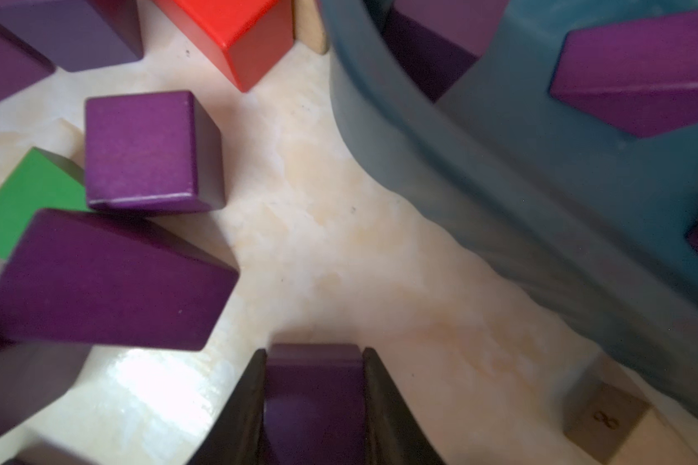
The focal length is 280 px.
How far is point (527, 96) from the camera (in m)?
0.11
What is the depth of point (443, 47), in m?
0.08
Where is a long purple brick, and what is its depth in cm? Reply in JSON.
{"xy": [313, 424], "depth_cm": 8.0}
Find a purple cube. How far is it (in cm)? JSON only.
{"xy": [66, 7], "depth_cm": 8.1}
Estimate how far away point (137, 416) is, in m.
0.10
